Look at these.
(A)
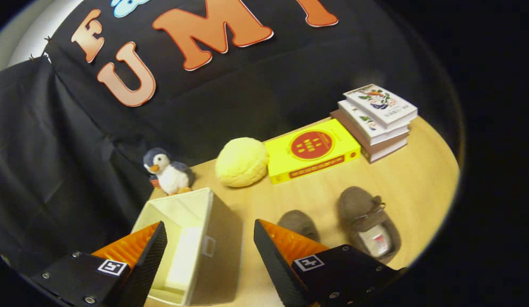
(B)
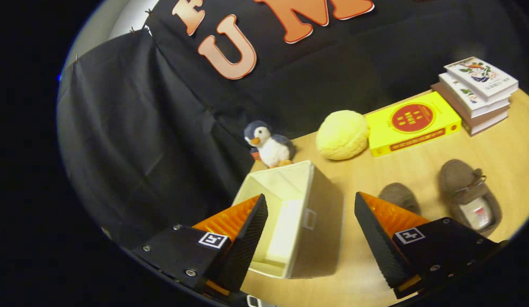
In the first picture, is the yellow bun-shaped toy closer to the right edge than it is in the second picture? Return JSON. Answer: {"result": "no"}
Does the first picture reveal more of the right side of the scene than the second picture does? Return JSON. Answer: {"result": "yes"}
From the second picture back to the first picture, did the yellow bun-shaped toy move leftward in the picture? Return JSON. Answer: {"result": "yes"}
